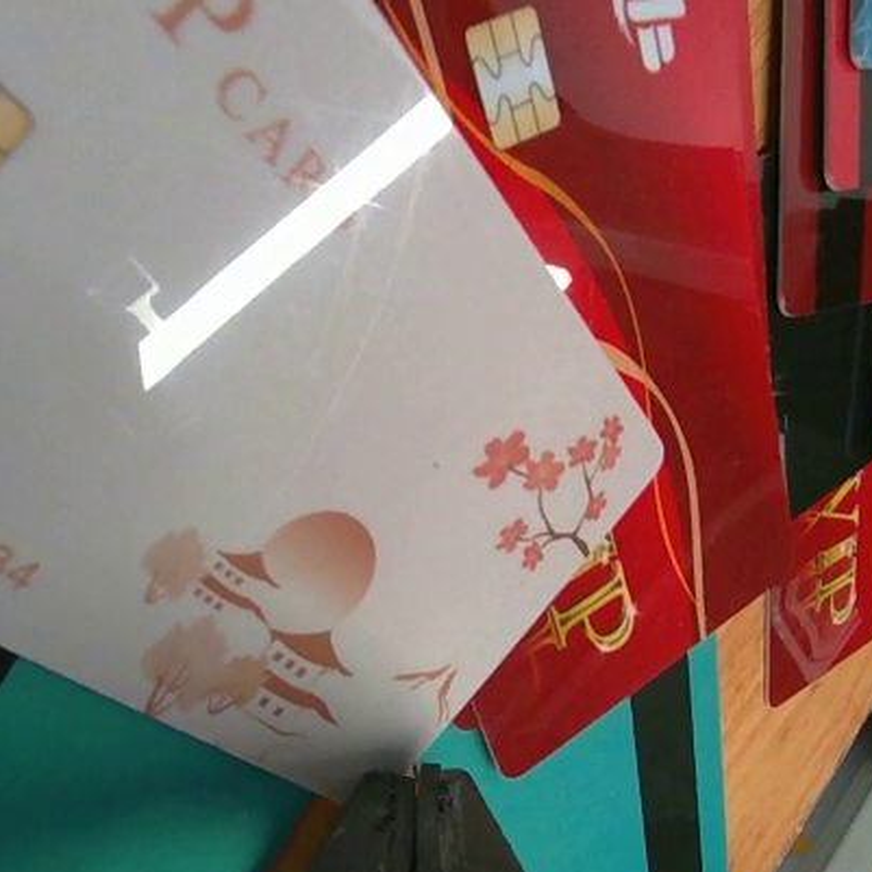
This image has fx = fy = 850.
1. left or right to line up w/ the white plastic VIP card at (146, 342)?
left
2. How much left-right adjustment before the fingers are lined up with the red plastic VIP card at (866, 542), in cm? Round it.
right: 8 centimetres
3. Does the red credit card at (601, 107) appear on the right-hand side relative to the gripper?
yes
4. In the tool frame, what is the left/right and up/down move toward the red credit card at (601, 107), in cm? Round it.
right: 2 centimetres and up: 7 centimetres
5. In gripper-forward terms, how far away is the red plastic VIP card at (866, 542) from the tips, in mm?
59 millimetres
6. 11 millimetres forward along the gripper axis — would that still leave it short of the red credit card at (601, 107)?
yes
